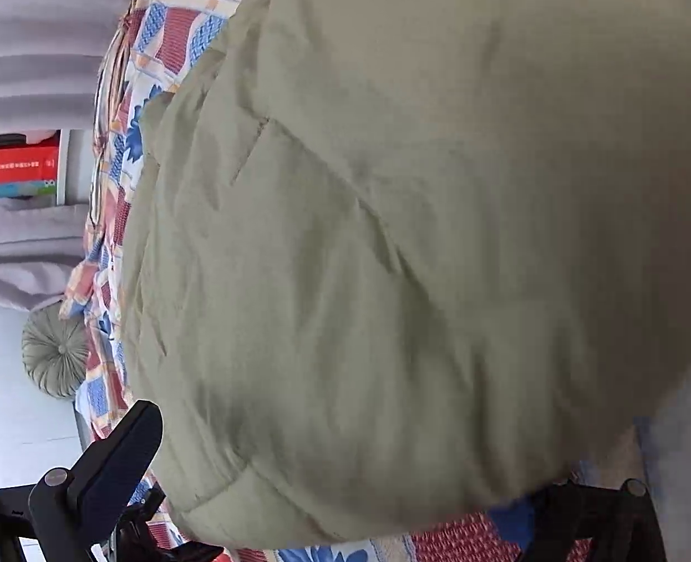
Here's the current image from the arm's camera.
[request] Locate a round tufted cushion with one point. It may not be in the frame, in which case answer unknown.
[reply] <56, 349>
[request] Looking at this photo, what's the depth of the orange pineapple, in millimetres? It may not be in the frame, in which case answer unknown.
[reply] unknown
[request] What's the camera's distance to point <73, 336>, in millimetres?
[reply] 904 mm
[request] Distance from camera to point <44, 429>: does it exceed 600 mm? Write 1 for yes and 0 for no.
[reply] 1
